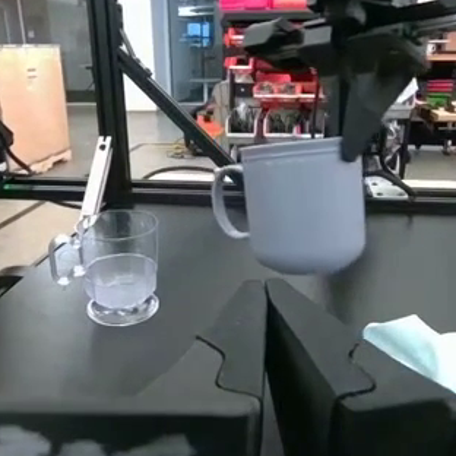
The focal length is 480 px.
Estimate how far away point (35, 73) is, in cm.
349.7
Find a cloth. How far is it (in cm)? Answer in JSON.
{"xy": [449, 355], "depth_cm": 32.7}
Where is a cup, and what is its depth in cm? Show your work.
Pixel: (306, 205)
Opposite edges: (283, 143), (294, 274)
Apparent size = sqrt((294 - 283)^2 + (274 - 143)^2) = 131 px
Actual size: about 8.9 cm
Distance = focal length * actual size / apparent size = 480 * 8.9 / 131 = 32.6 cm
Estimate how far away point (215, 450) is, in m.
0.04
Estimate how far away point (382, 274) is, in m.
0.50
